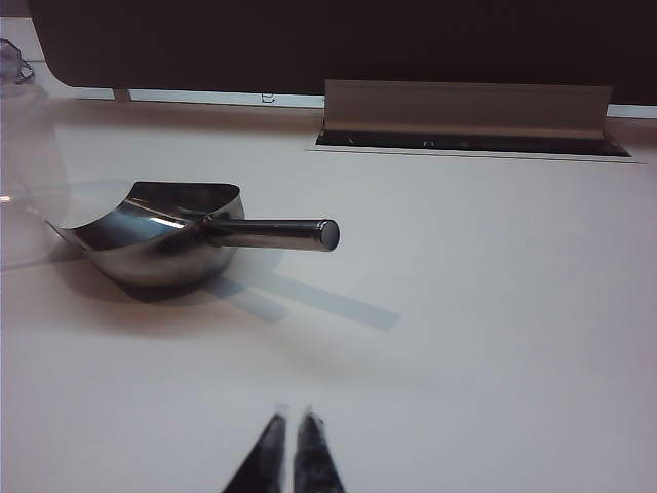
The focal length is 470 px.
> Taking depth into account, what's the distance between point (295, 102) and point (513, 233)?
A) 812 millimetres
B) 1144 millimetres
C) 576 millimetres
D) 408 millimetres
D)
> Calculate the distance from point (255, 91) to point (421, 403).
A) 327 millimetres
B) 528 millimetres
C) 202 millimetres
D) 852 millimetres
B)
> How far off is point (255, 91) from whoever took this picture?
A) 1426 millimetres
B) 3077 millimetres
C) 661 millimetres
C)
> So is point (295, 102) further from the camera than 1500 millimetres, would you say?
A) No
B) Yes
A)
> How much distance lies between point (493, 323) and point (574, 163), point to point?
A) 163 millimetres
B) 588 millimetres
C) 310 millimetres
D) 1114 millimetres
C)
> What depth would a depth sensor at the camera report for point (421, 403)?
A) 96 millimetres
B) 158 millimetres
C) 261 millimetres
D) 431 millimetres
C)
